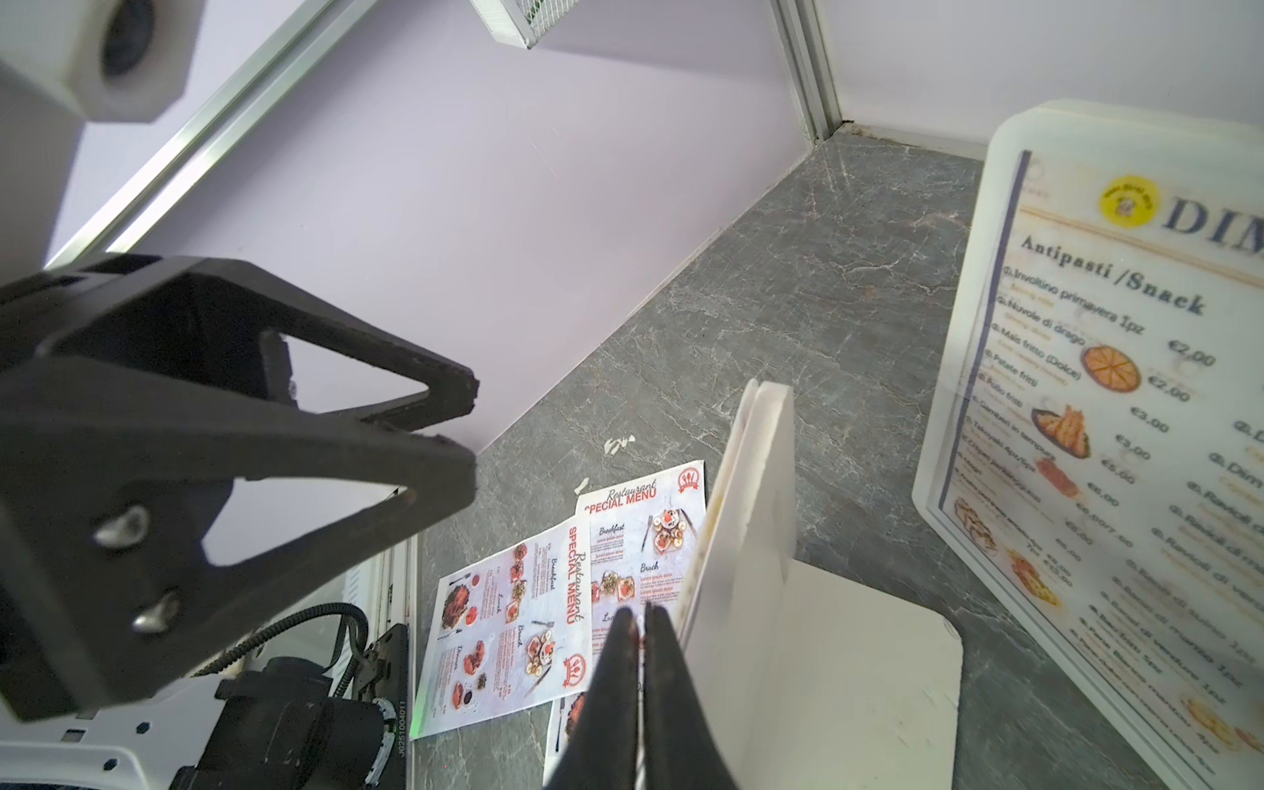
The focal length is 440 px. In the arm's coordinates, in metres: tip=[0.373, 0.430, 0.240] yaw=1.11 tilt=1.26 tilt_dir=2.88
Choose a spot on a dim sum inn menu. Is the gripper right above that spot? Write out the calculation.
Dim sum inn menu: at (1090, 473)
Going straight down, the gripper lands at: (859, 746)
Gap right in the image ≈ 0.119 m
Gap up in the image ≈ 0.058 m
Image right, in the arm's axes = (cos(yaw), sin(yaw)) = (cos(1.11), sin(1.11)) = (0.445, 0.896)
Image up, in the arm's axes = (-sin(yaw), cos(yaw)) = (-0.896, 0.445)
Move = gap right * image right + gap up * image up = 0.119 * (0.445, 0.896) + 0.058 * (-0.896, 0.445) = (0.001, 0.132) m
Target = tip + move = (0.373, 0.430) + (0.001, 0.132) = (0.374, 0.562) m
Distance to move = sqrt(0.001^2 + 0.132^2) = 0.132 m
Lined up (within 0.02 m)? 0.132 >= 0.02, so no
